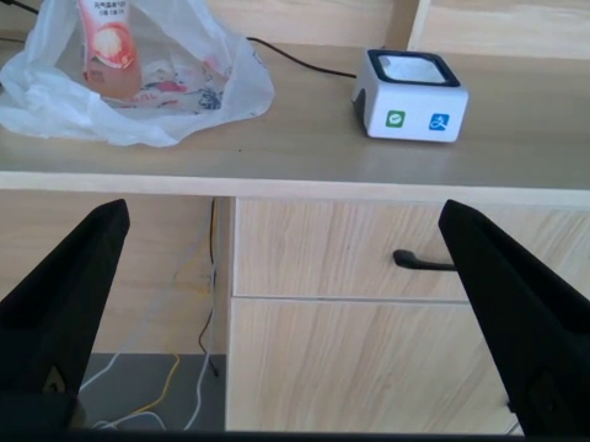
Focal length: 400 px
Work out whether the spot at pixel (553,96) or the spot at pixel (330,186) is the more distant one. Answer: the spot at pixel (553,96)
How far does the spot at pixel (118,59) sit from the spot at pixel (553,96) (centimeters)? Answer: around 59.6 cm
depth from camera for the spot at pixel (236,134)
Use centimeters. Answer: around 41.1 cm
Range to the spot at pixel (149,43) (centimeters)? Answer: around 55.0 cm
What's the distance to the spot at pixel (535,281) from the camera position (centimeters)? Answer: around 10.0 cm
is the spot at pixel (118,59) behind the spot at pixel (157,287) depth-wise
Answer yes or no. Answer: no
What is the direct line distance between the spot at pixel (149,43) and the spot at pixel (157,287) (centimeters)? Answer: around 66.3 cm
